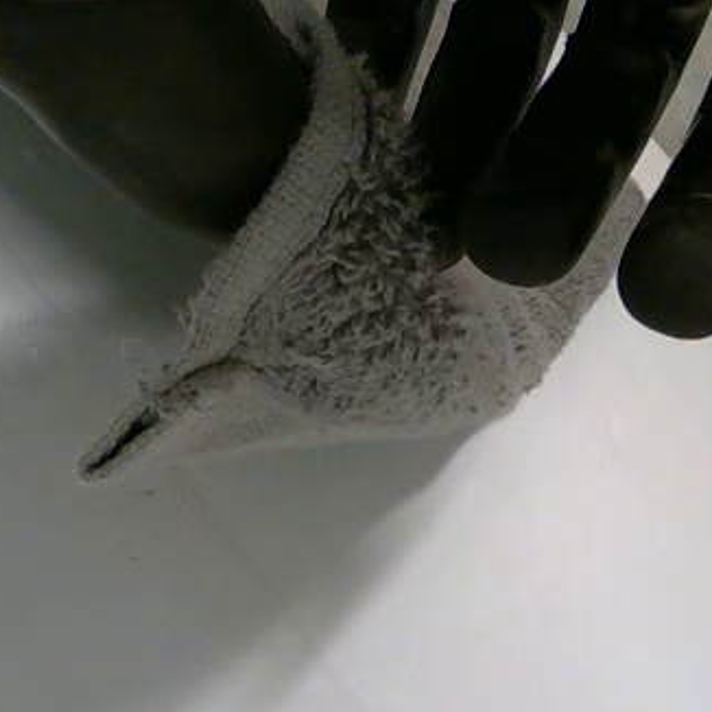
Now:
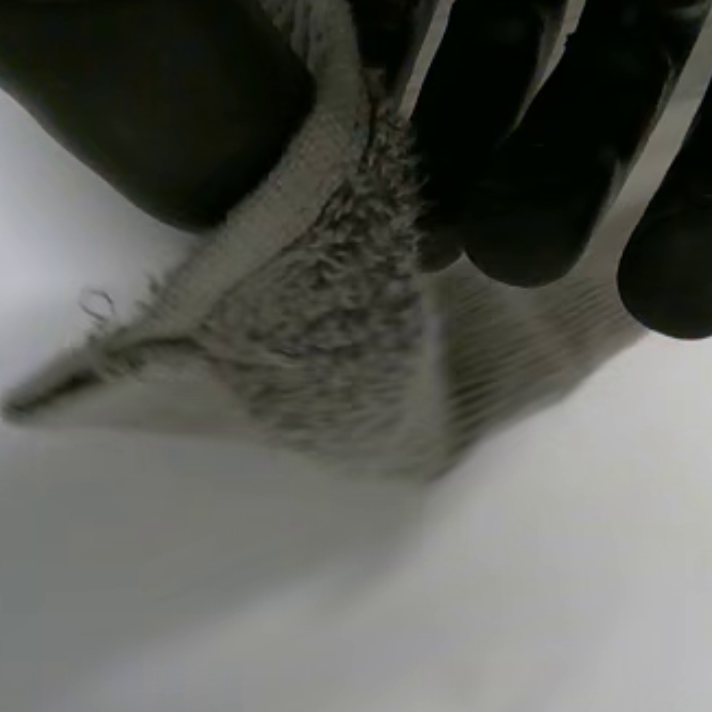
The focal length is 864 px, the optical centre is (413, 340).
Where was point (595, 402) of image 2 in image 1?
out of view
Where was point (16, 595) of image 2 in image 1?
out of view
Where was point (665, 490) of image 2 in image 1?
out of view
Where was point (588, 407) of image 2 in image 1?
out of view
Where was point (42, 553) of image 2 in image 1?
out of view
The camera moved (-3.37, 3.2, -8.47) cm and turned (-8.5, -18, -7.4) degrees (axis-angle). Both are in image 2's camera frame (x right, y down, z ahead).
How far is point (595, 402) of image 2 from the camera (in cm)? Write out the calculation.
Match in image 1: out of view, so can't triangulate
Depth by eye ≈ 26.6 cm
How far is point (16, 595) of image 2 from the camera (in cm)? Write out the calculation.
Match in image 1: out of view, so can't triangulate
Depth by eye ≈ 17.4 cm
